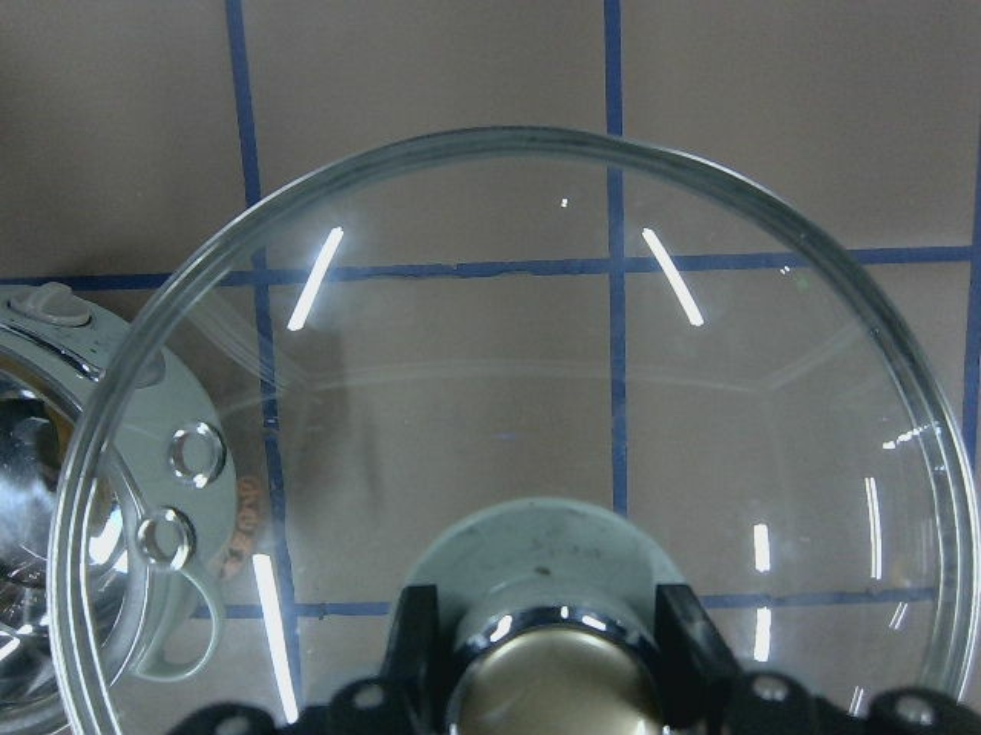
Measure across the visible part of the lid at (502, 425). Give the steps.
Actual span ≈ 23.3 cm
Edges: (77, 438), (949, 412)
Span in pixels = sqrt((949 - 77)^2 + (438 - 412)^2) = 872 px
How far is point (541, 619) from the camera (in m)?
0.13
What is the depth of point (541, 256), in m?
0.47
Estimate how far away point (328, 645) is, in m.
0.51
